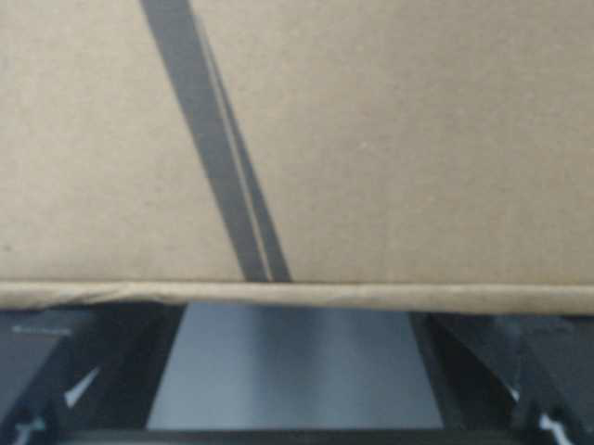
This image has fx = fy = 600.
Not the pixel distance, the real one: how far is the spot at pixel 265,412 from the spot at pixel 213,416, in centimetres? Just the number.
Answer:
2.4
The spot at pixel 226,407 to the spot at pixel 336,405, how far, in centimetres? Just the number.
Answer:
5.0
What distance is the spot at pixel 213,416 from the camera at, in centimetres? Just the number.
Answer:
27.7
